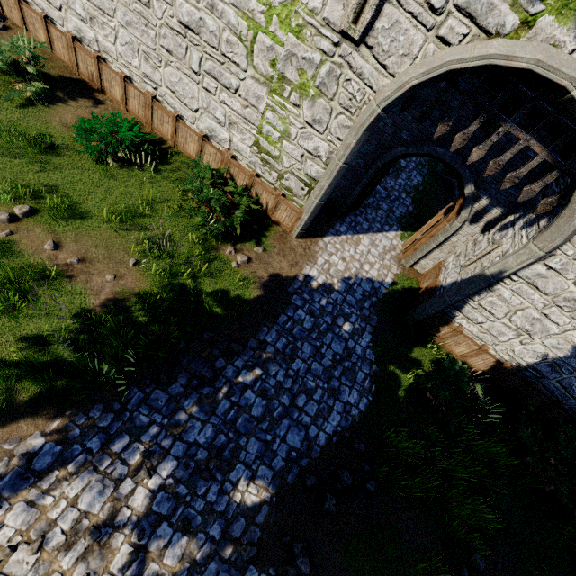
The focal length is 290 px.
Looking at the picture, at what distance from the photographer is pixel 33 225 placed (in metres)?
6.80

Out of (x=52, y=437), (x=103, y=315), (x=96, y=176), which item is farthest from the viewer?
(x=96, y=176)

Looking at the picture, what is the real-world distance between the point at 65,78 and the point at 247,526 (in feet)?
44.8

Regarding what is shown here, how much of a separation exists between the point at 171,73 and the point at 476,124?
8149 mm

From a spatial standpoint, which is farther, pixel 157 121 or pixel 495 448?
pixel 157 121

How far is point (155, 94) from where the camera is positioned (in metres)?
8.99

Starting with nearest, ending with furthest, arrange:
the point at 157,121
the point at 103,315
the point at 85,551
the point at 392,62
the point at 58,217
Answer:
the point at 85,551 < the point at 392,62 < the point at 103,315 < the point at 58,217 < the point at 157,121

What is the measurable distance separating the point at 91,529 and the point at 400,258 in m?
11.6

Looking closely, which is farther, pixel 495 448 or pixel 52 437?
pixel 495 448

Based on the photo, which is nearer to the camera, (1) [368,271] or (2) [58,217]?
(2) [58,217]

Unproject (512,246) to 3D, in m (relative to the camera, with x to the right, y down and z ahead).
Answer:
(6.00, -1.12, 7.70)

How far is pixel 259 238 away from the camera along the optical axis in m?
9.26

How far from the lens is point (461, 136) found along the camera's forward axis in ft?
21.5

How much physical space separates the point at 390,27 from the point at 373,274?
6847 millimetres

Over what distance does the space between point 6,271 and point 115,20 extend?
24.6ft

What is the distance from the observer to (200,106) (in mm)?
8539

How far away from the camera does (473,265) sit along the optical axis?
28.5 feet

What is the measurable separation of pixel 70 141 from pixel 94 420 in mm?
7764

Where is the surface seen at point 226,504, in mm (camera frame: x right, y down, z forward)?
(-1206, 4233, 5633)

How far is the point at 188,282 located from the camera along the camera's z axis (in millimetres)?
7598

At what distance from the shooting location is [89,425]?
543 cm

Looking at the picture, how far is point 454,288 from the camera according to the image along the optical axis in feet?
27.6

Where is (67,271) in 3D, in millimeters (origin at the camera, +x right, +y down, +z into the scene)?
(-5053, -381, 6586)
